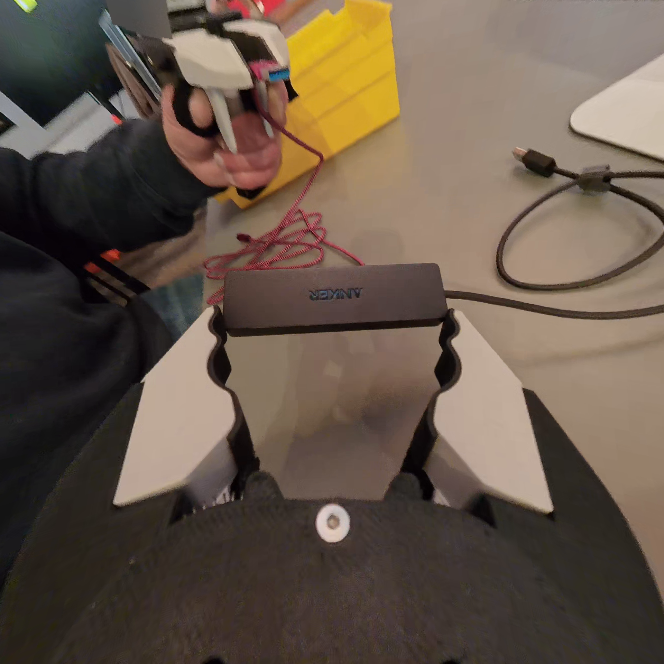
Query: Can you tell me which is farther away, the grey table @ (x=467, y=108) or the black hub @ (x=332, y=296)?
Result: the grey table
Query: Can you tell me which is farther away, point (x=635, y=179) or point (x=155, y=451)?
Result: point (x=635, y=179)
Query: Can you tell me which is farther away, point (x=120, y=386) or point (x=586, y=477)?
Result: point (x=120, y=386)
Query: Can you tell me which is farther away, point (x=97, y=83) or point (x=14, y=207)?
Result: point (x=97, y=83)
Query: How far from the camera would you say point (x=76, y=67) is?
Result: 249.5 centimetres
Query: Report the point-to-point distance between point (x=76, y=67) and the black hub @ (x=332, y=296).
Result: 403.8 centimetres
